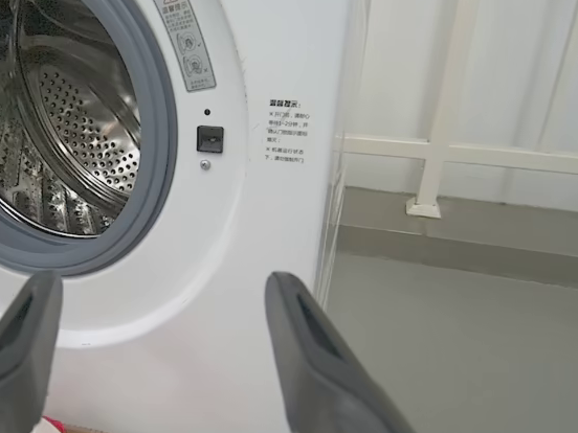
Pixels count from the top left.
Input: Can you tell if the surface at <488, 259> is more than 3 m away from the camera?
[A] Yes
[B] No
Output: [B]
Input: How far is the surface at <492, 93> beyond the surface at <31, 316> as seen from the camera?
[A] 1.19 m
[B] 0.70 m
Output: [A]
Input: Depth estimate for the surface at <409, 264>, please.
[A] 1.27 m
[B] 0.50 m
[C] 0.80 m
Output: [A]
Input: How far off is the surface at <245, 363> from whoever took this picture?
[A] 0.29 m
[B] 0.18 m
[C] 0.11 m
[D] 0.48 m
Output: [D]
